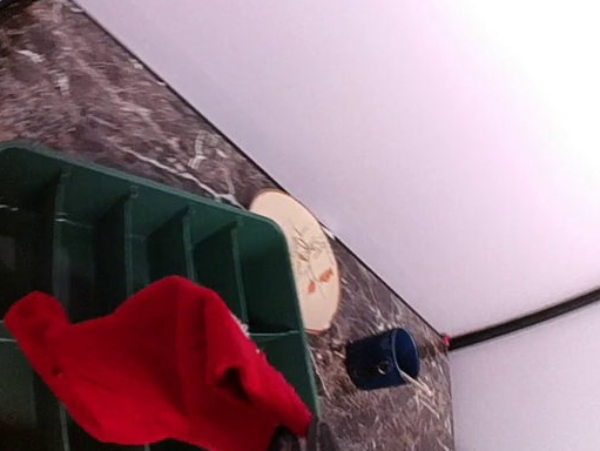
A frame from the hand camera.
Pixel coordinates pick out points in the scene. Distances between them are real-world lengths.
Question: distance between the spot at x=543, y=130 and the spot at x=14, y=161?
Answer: 64 cm

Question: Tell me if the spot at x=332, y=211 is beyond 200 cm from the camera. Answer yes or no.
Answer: no

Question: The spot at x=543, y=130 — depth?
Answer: 52 cm

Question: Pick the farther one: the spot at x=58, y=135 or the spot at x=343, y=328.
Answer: the spot at x=343, y=328

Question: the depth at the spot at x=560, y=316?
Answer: 89 cm

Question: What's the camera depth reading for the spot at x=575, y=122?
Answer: 50 cm

